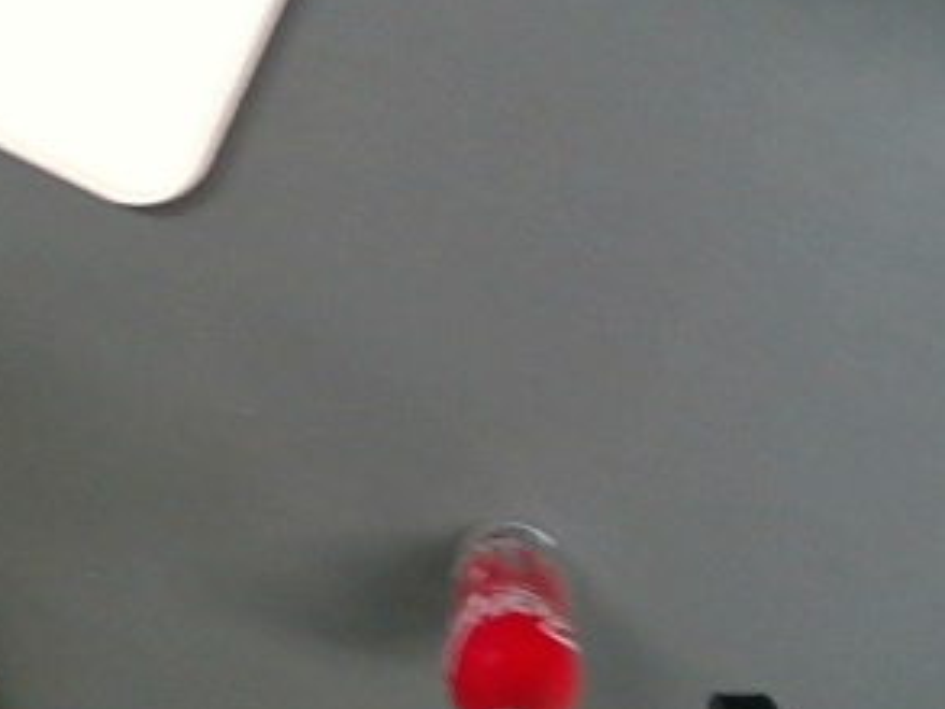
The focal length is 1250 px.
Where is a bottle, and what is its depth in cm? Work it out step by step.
Location: (514, 671)
Edge pixels: (446, 668), (578, 668)
Size in the image = 578 - 446 = 132 px
Physical size ~ 5.1 cm
Depth = focal length * physical size / size in the image = 1250 * 5.1 / 132 = 48.3 cm
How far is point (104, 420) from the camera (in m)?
0.593
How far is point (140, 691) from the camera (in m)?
0.613
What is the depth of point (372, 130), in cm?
56.5
